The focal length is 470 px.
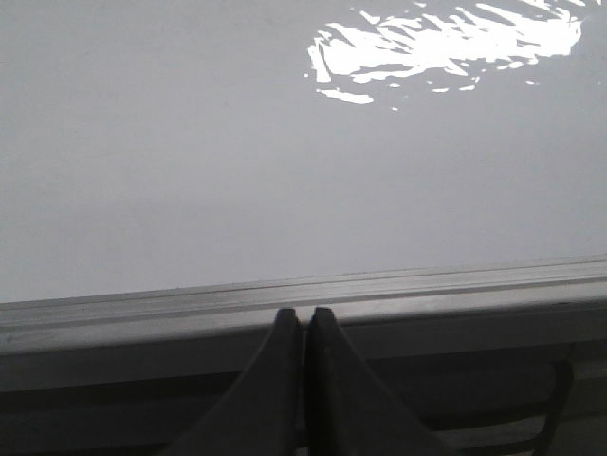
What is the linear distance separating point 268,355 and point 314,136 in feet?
0.45

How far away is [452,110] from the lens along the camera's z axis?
0.696 feet

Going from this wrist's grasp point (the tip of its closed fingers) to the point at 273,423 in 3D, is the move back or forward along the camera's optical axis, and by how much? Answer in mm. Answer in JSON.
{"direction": "back", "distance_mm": 49}

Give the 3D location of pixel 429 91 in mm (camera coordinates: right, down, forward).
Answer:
(57, -53, 214)

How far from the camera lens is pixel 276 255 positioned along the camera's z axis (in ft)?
0.66

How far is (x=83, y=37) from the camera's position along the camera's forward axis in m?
0.22

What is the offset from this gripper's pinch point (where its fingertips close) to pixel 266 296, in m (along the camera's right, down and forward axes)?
(-0.015, 0.003, 0.074)

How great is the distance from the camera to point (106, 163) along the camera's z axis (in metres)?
0.21

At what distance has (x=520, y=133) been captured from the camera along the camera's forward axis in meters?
0.21

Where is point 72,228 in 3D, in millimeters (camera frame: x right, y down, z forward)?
(-100, 8, 204)

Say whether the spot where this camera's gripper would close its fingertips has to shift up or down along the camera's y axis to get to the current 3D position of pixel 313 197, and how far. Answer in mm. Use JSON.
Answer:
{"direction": "up", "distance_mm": 38}

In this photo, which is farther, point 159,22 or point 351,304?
point 159,22

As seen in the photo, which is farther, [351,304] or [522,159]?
[522,159]

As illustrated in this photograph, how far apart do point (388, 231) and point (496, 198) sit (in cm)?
5.0

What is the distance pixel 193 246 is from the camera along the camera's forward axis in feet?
0.67

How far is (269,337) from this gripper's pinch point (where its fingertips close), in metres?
0.02

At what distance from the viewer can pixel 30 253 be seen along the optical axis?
0.20 meters

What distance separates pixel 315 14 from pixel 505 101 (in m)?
0.10

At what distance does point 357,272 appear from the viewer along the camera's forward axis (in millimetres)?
201

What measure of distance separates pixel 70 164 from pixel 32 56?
0.05 metres

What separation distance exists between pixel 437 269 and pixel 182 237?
0.363 ft

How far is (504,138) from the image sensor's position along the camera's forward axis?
0.21 m

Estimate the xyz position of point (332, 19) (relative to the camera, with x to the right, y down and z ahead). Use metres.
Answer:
(0.013, -0.088, 0.219)

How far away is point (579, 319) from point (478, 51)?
12.4 cm
